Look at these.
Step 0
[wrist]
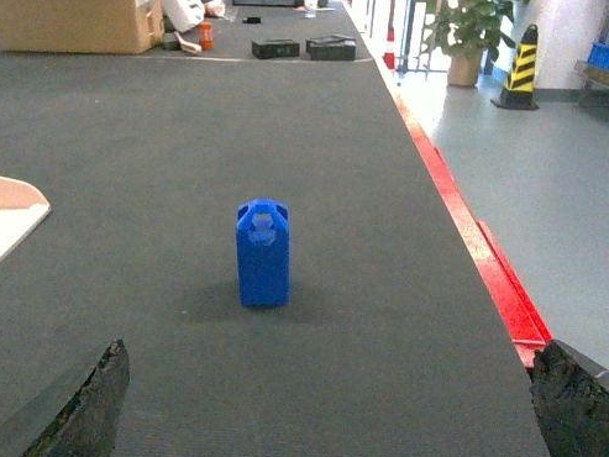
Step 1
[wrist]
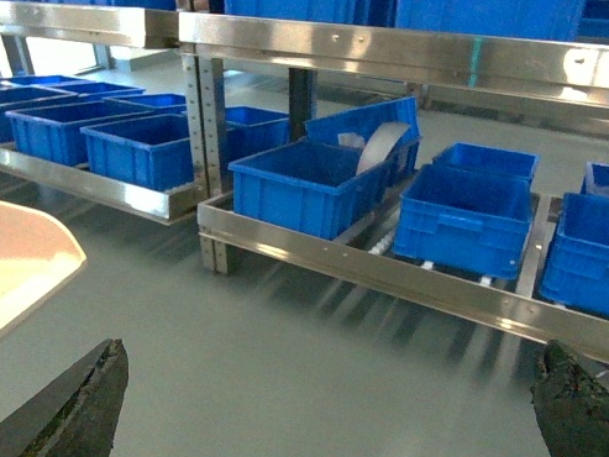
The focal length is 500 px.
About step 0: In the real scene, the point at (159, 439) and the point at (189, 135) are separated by 0.64 m, point to point.
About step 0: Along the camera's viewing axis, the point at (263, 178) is 0.72 m out.
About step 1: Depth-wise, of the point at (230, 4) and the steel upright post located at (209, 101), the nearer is the point at (230, 4).
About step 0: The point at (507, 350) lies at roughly 0.41 m from the camera.
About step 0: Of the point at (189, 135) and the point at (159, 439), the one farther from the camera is the point at (189, 135).
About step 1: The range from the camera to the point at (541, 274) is 1.32 m.
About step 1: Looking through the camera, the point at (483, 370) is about 1.42 m away.
